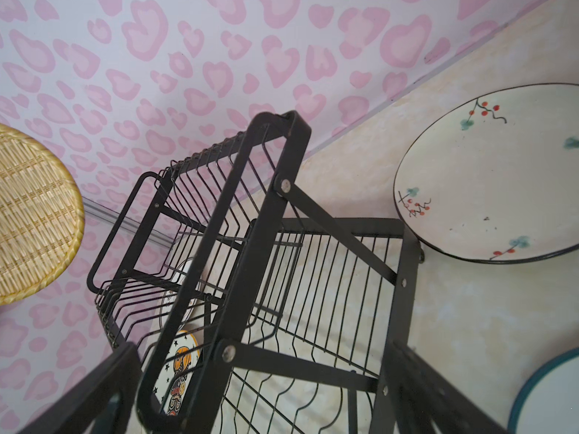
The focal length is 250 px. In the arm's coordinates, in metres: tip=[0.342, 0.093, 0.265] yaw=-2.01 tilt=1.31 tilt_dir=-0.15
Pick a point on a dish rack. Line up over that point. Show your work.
Dish rack: at (294, 290)
Where the gripper would land: (456, 404)
Error right in the image ≈ -0.167 m
Error up in the image ≈ 0.159 m
Image right, in the arm's axes = (cos(yaw), sin(yaw)) = (cos(-2.01), sin(-2.01)) = (-0.425, -0.905)
Image up, in the arm's axes = (-sin(yaw), cos(yaw)) = (0.905, -0.425)
Move = error right × image right + error up × image up = -0.167 × (-0.425, -0.905) + 0.159 × (0.905, -0.425) = (0.215, 0.084) m
Goal = tip + move = (0.342, 0.093) + (0.215, 0.084) = (0.557, 0.177) m
Distance to move = √(0.215² + 0.084²) = 0.231 m
Lined up before moving (within 0.02 m)? 0.231 ≥ 0.02, so no
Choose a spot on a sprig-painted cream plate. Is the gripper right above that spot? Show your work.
Sprig-painted cream plate: at (505, 181)
Where the gripper would land: (456, 404)
Error right in the image ≈ 0.132 m
Error up in the image ≈ 0.176 m
Image right, in the arm's axes = (cos(yaw), sin(yaw)) = (cos(-2.01), sin(-2.01)) = (-0.425, -0.905)
Image up, in the arm's axes = (-sin(yaw), cos(yaw)) = (0.905, -0.425)
Move = error right × image right + error up × image up = 0.132 × (-0.425, -0.905) + 0.176 × (0.905, -0.425) = (0.103, -0.194) m
Goal = tip + move = (0.342, 0.093) + (0.103, -0.194) = (0.445, -0.101) m
Distance to move = √(0.103² + (-0.194)²) = 0.220 m
Lined up (within 0.02 m)? 0.220 ≥ 0.02, so no
